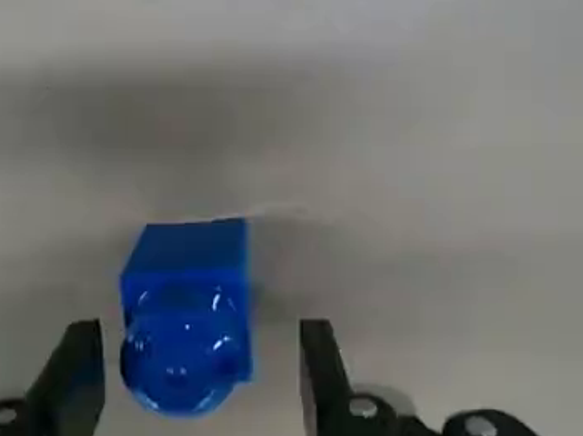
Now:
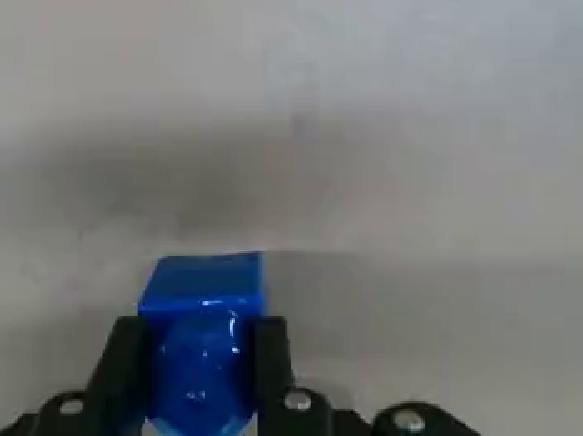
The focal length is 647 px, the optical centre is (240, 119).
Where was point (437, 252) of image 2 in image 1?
[71, 4]
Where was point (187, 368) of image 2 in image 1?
moved
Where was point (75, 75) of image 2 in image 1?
out of view
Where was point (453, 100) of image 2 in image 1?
out of view
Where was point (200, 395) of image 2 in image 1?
moved
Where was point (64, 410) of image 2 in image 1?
on the gripper
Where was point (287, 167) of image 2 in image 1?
out of view
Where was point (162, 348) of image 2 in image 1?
on the gripper
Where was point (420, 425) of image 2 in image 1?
on the gripper
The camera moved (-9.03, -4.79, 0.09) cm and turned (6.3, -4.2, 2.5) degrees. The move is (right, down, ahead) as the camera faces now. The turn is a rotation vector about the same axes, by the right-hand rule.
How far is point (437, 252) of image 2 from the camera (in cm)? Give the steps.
Match in image 1: (71, 4)
Lens distortion: small
Without the rotation = (71, 4) rotated by (-6.3, 4.2, -2.5) degrees = (119, 84)
Parallax in x = 119 - 437 = -318 px
Pixels from centre = 119 - 240 = -121 px
Depth = (focal length · move right - pixels from centre · move ahead) / parallax = (647 · (-9.03) - (-121) · 0.09) / (-318) = (-5842.41 - (-10.89)) / (-318) = -5831.52 / (-318) = 18.3 cm
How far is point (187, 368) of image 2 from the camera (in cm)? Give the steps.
Match in image 1: it moved, so can't triangulate
Depth by eye ≈ 13.7 cm
